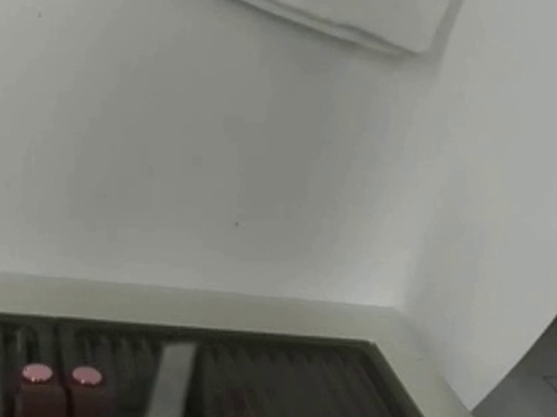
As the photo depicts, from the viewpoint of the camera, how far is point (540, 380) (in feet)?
4.182

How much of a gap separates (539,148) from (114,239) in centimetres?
27.3

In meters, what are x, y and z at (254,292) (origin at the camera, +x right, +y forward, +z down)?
(-0.015, 0.612, 0.054)

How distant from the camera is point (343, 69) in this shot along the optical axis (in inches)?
22.38

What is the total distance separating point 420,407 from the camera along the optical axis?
0.536 meters

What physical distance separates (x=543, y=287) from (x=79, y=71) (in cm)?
34.4

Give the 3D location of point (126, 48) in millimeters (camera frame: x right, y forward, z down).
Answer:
(-81, 533, -86)

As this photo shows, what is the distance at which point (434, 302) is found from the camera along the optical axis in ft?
2.132

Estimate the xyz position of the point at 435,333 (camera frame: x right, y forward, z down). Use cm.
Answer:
(10.7, 66.0, 8.6)

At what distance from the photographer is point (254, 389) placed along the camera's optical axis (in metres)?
0.507

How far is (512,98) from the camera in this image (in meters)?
0.606

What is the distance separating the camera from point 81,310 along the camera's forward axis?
530 millimetres

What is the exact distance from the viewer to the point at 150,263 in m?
0.584

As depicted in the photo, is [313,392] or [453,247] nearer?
[313,392]

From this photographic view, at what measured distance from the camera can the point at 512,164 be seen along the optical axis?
0.625m

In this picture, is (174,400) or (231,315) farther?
(231,315)

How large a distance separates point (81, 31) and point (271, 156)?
129 mm

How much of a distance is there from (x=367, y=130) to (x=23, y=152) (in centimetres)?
20.0

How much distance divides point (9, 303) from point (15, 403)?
0.094 meters

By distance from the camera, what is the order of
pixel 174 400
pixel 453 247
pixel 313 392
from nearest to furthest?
1. pixel 174 400
2. pixel 313 392
3. pixel 453 247

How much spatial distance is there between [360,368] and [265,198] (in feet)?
0.383

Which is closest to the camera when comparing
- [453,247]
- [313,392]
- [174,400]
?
[174,400]
